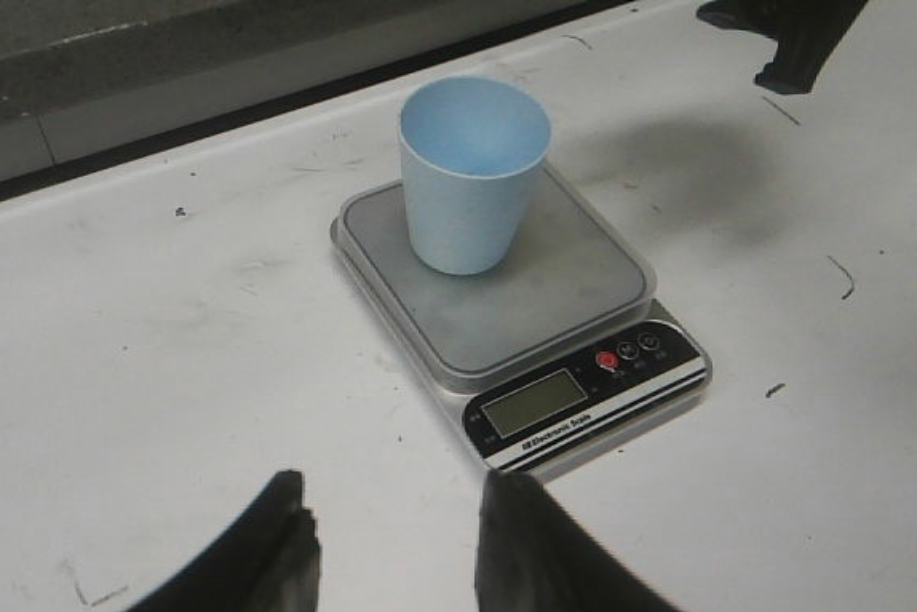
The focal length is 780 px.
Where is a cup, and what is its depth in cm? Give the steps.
Pixel: (475, 136)
Endpoints: (475, 77), (475, 274)
Size in the image = 274 − 77 = 197 px
Real size ≈ 10.1 cm
Distance = focal length × real size / size in the image = 780 × 10.1 / 197 = 40.0 cm
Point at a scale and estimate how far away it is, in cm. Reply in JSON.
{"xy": [550, 355], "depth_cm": 42.1}
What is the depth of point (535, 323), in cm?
42.0
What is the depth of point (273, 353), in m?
0.44
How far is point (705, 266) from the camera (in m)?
0.50
